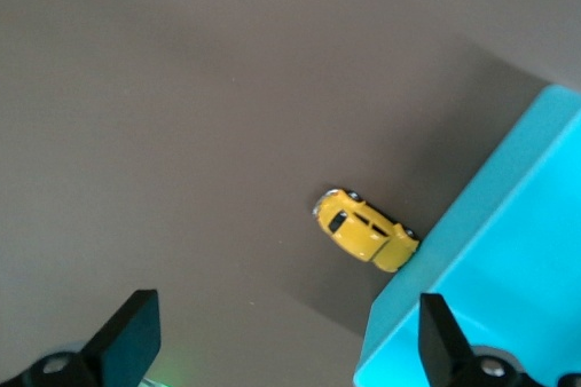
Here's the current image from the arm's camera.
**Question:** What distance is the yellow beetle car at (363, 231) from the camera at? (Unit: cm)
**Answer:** 43.4 centimeters.

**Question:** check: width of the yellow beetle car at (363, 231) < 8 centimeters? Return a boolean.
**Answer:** True

